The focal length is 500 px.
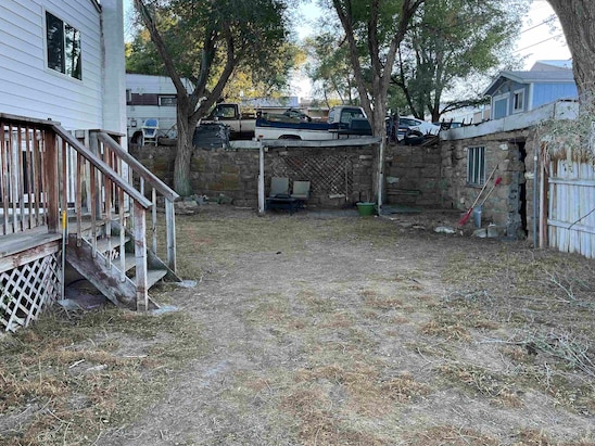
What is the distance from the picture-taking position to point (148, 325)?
4.02m

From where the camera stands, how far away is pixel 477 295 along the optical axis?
494 cm

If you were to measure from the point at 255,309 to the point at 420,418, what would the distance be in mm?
2158

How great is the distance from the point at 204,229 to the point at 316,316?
5646 millimetres

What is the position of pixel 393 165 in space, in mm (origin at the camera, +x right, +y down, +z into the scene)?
(2514, -1516, 13141)

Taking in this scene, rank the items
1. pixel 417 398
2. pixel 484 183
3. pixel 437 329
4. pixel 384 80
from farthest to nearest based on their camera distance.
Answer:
pixel 384 80 → pixel 484 183 → pixel 437 329 → pixel 417 398

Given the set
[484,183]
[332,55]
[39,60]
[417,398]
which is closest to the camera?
[417,398]

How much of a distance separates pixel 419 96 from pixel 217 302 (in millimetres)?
17521

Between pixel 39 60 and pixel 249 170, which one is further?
pixel 249 170

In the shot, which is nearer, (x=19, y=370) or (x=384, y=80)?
(x=19, y=370)

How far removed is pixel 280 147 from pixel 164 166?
11.3 ft

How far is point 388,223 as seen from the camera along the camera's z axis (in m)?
10.5

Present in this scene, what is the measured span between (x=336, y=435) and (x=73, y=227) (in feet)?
10.4

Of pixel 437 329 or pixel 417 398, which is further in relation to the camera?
pixel 437 329

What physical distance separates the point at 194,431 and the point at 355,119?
14.8 metres

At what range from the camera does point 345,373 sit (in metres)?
3.16

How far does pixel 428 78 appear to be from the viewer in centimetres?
1940

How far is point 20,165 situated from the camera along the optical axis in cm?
399

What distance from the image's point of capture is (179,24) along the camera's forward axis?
12617 millimetres

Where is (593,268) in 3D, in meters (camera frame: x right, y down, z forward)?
(3.32, 0.51, 5.75)

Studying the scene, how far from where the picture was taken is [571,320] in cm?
417

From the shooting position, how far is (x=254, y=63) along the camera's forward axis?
46.0 feet

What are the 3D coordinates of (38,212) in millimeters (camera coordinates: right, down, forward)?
(-2242, -94, 4226)
